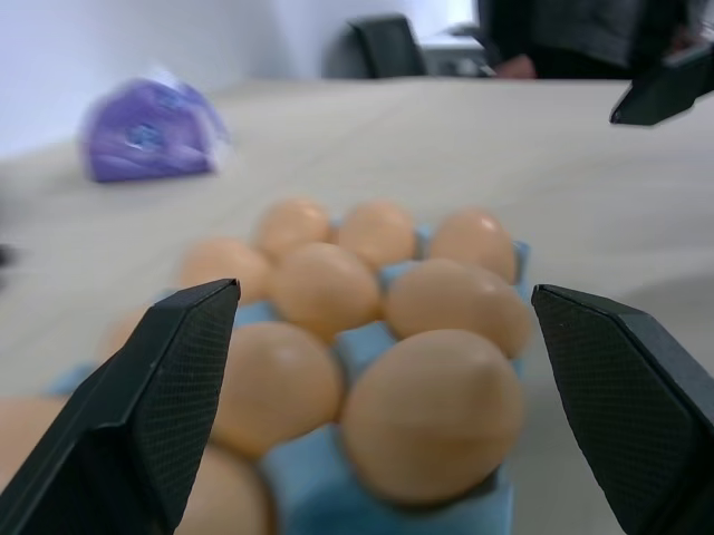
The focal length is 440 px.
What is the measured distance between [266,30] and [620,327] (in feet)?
2.96

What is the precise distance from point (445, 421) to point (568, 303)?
0.136 ft

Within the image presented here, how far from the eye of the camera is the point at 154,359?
0.212ft

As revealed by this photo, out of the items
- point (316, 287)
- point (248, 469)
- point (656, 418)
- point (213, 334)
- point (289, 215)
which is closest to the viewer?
point (656, 418)

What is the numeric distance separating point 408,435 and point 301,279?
3.42 inches

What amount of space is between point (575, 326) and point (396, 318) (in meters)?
0.09

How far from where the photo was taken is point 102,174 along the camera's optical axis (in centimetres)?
43.5

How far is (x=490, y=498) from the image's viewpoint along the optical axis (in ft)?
0.35

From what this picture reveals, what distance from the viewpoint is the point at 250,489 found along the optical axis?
11.2cm

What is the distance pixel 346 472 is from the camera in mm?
113

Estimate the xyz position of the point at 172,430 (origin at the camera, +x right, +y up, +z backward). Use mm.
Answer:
(-28, -25, -67)

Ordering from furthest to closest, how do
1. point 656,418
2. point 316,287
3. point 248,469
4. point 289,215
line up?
1. point 289,215
2. point 316,287
3. point 248,469
4. point 656,418

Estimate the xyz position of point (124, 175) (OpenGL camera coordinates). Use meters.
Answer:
(-0.234, 0.094, -0.439)

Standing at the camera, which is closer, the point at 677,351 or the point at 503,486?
the point at 677,351

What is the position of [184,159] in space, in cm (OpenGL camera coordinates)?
(-16.5, 10.5, -42.1)

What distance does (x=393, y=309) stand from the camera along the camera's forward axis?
0.557 feet

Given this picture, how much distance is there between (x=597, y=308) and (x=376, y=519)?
0.07 metres

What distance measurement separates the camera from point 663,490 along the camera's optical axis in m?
0.06

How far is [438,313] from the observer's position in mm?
161

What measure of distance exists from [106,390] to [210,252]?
0.15 m

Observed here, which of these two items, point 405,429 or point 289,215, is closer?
point 405,429

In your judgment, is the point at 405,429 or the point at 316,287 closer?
the point at 405,429

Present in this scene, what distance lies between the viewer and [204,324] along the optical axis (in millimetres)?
82
